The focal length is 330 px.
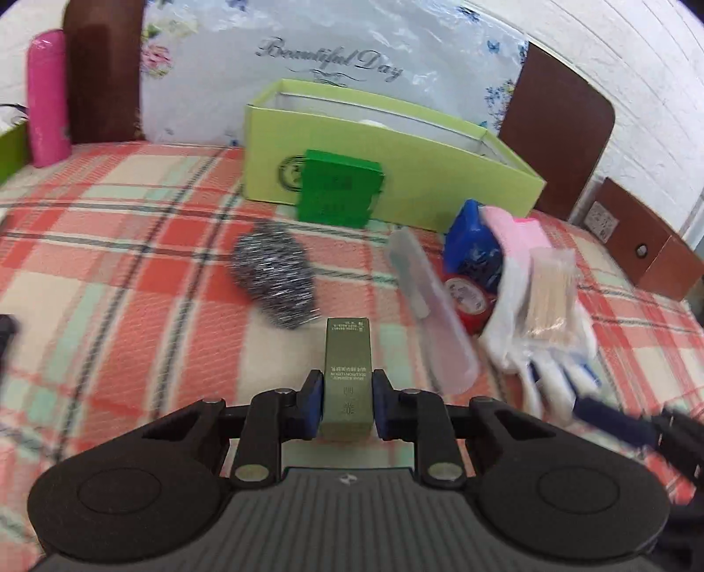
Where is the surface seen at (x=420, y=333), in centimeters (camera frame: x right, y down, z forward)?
(4.9, 2.4, 21.4)

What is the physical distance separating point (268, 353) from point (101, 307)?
11.6 cm

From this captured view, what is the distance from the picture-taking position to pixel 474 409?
90 millimetres

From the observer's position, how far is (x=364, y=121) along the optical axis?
0.360 m

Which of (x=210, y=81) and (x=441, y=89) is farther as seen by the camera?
(x=441, y=89)

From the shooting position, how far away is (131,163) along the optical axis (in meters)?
0.289

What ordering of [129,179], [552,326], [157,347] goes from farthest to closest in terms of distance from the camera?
[129,179], [552,326], [157,347]

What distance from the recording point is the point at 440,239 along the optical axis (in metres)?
0.304

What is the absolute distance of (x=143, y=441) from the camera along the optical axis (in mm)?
64

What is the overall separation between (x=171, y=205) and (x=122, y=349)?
0.147 m

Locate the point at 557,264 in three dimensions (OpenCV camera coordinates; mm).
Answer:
(161, -26, 213)

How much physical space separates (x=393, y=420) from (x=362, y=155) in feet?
0.709

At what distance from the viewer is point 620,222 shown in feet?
1.309

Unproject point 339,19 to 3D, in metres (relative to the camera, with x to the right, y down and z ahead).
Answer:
(-0.010, -0.317, 0.272)

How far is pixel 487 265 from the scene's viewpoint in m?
0.248

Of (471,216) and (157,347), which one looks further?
(471,216)

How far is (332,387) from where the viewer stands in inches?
5.18

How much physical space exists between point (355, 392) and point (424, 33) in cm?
39.3

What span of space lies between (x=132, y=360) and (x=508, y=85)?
1.613 ft

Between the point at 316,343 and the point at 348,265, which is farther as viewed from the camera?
the point at 348,265

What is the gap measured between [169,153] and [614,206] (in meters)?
0.679

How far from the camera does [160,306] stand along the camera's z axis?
0.597 ft

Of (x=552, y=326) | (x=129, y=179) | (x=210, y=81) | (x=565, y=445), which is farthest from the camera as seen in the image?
(x=210, y=81)
